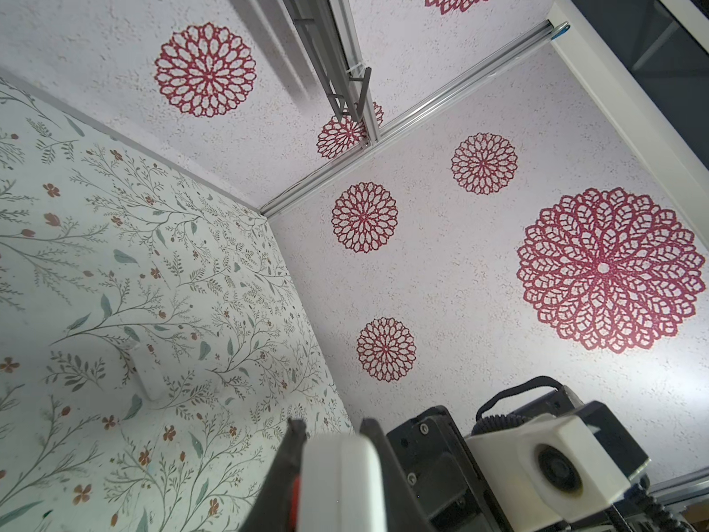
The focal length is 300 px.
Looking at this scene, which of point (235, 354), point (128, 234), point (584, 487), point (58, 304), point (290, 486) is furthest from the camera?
point (235, 354)

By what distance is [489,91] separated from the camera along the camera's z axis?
872 millimetres

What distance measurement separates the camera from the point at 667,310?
0.76 meters

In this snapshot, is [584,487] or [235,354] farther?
[235,354]

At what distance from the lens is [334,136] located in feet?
2.71

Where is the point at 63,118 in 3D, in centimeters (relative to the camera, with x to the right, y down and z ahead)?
(-39.6, -18.9, 37.8)

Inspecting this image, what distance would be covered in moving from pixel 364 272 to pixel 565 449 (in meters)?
0.76

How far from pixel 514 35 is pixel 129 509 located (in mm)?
1164

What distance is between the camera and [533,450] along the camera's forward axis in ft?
0.52

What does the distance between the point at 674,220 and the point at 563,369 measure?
16.81 inches

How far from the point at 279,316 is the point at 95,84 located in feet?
1.67

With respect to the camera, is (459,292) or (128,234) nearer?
(128,234)

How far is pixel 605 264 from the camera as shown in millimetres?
786

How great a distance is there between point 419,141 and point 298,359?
0.68m

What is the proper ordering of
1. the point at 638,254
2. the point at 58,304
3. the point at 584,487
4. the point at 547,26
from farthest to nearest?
the point at 547,26 > the point at 638,254 > the point at 58,304 > the point at 584,487

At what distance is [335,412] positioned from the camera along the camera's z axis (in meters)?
0.75

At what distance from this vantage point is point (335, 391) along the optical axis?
812mm

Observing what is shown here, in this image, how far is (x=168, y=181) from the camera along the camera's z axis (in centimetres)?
53.7

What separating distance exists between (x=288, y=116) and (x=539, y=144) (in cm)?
67.4

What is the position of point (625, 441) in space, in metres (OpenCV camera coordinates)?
(0.132, 0.080, 0.155)

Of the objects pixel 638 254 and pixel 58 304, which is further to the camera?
pixel 638 254

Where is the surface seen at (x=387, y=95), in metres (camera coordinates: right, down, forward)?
(0.082, -0.417, 0.776)

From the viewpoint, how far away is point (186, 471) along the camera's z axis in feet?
1.07
